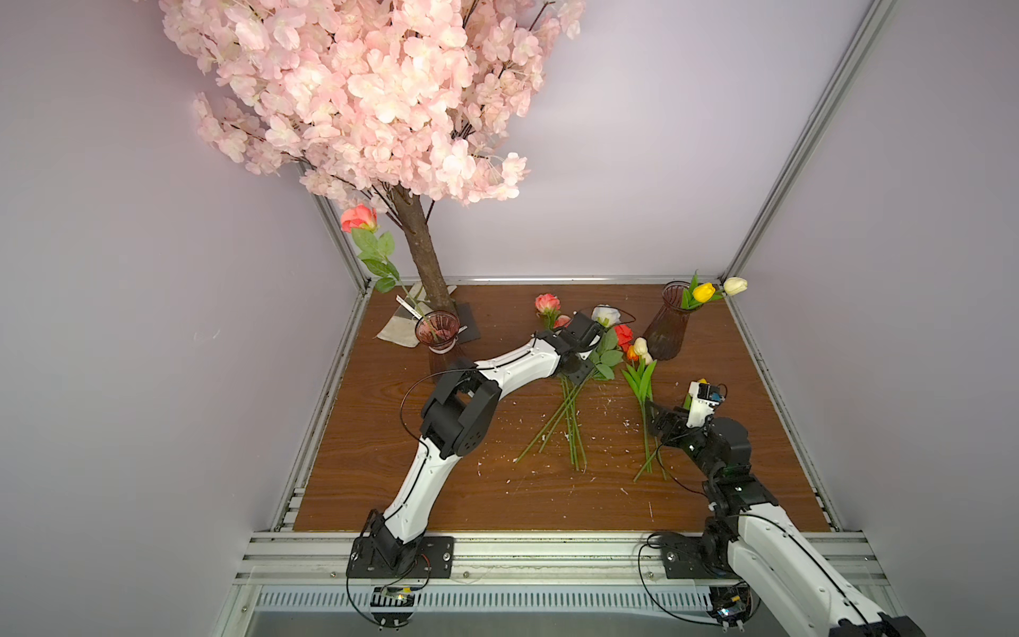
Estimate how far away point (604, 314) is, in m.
1.066
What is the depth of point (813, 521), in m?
0.802
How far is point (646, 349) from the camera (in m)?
1.004
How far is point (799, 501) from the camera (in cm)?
83.0
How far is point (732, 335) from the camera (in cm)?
110.8
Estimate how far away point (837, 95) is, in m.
0.806
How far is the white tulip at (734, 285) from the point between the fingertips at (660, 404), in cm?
30.2
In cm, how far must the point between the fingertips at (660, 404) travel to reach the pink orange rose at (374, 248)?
69.9
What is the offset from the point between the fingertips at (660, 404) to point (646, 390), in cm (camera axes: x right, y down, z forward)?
-0.1, -1.3, 9.6
